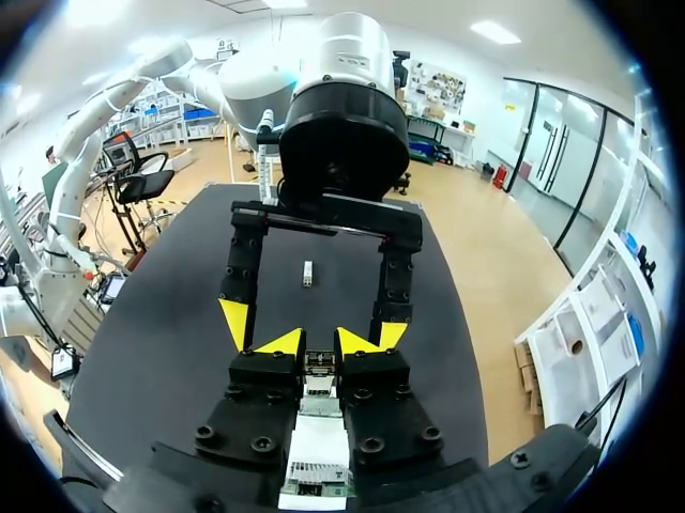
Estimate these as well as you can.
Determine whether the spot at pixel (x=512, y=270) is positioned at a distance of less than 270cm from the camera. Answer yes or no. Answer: Yes
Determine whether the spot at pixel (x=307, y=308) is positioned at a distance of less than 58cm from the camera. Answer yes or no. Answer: Yes
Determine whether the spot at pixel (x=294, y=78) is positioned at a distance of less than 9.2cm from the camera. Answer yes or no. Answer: No
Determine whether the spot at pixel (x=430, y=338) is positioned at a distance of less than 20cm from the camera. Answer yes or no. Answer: No
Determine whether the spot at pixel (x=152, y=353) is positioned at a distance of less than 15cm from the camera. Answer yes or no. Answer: No
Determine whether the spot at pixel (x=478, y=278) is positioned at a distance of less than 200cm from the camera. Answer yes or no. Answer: Yes
